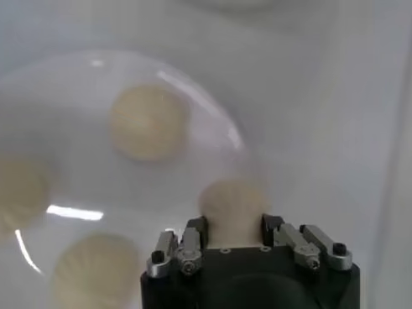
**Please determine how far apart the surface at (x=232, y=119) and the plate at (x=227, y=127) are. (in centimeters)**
They're about 1.6 centimeters apart.

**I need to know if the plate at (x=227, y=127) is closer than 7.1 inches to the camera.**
no

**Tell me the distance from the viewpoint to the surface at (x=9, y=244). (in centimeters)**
Estimated at 28.0 centimeters.

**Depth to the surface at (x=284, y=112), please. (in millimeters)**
About 365 millimeters from the camera.

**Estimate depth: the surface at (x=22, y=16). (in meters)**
Approximately 0.296 meters.

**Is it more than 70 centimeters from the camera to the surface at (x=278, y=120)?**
no

